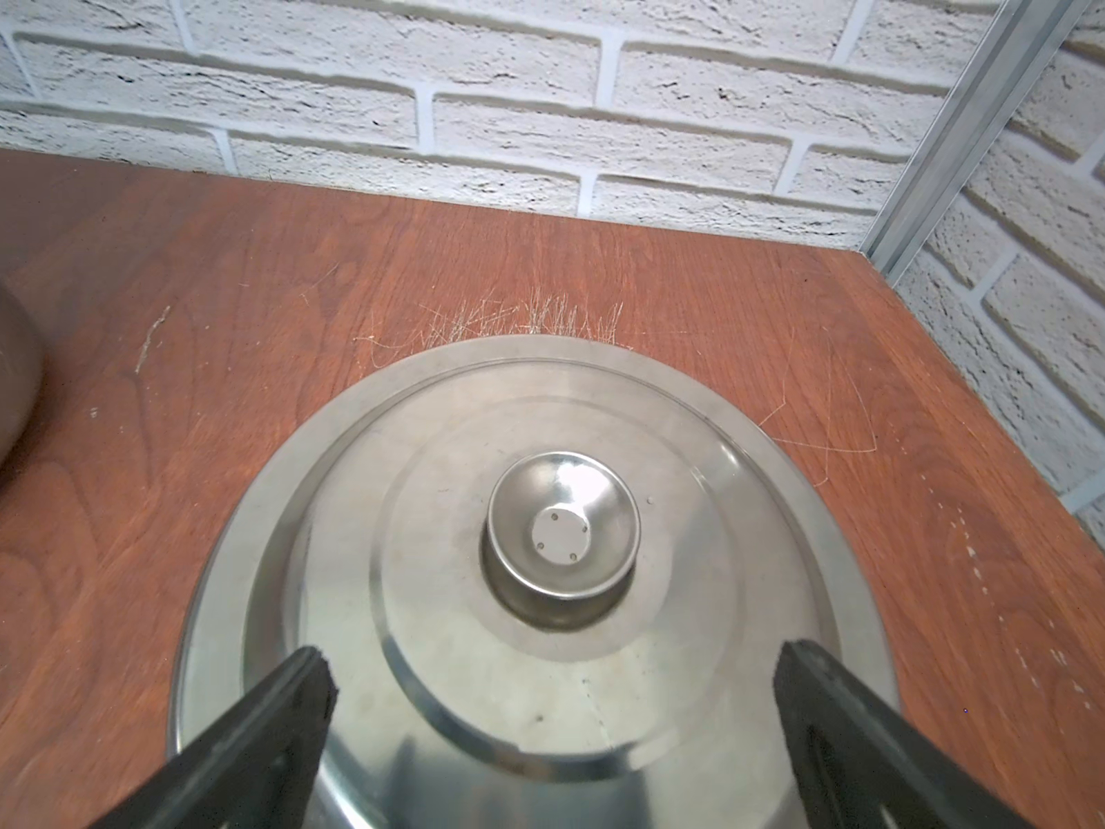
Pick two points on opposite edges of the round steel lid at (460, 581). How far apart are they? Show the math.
Actual span ≈ 23.9 cm
Edges: (202, 581), (864, 581)
Span in the image = 864 - 202 = 662 px
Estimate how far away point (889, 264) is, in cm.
42.2
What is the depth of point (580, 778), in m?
0.127
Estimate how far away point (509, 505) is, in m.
0.170
